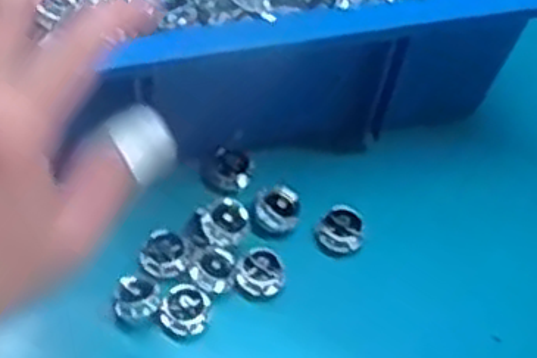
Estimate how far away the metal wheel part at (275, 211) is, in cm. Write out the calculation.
Opposite edges: (276, 186), (276, 237)
Real size ≈ 2.7 cm
Apparent size = 237 − 186 = 51 px
Focal length ≈ 940 px
Depth = focal length × real size ÷ apparent size = 940 × 2.7 ÷ 51 = 49.8 cm
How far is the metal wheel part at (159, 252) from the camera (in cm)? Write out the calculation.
Opposite edges: (162, 229), (162, 281)
Real size ≈ 2.6 cm
Apparent size = 281 − 229 = 52 px
Depth = focal length × real size ÷ apparent size = 940 × 2.6 ÷ 52 = 47.0 cm
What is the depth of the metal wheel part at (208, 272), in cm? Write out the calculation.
Opposite edges: (225, 249), (203, 291)
Real size ≈ 2.4 cm
Apparent size = √((225 − 203)² + (291 − 249)²) = 47 px
Depth = focal length × real size ÷ apparent size = 940 × 2.4 ÷ 47 = 48.0 cm
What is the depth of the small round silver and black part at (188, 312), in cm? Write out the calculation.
Opposite edges: (184, 283), (184, 341)
Real size ≈ 2.8 cm
Apparent size = 341 − 283 = 58 px
Depth = focal length × real size ÷ apparent size = 940 × 2.8 ÷ 58 = 45.4 cm
